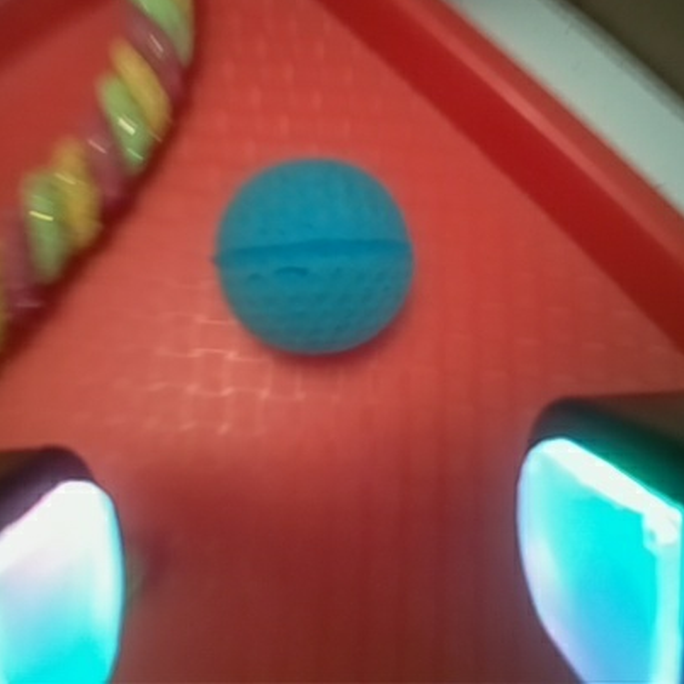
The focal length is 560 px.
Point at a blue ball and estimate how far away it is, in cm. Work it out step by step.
Pixel: (313, 256)
Edge pixels: (215, 256), (412, 256)
Apparent size = 412 - 215 = 197 px
Physical size ≈ 3.8 cm
Depth = focal length · physical size / apparent size = 560 · 3.8 / 197 = 10.8 cm
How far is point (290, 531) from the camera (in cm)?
12.4
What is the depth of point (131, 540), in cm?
12.2
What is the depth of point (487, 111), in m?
0.140
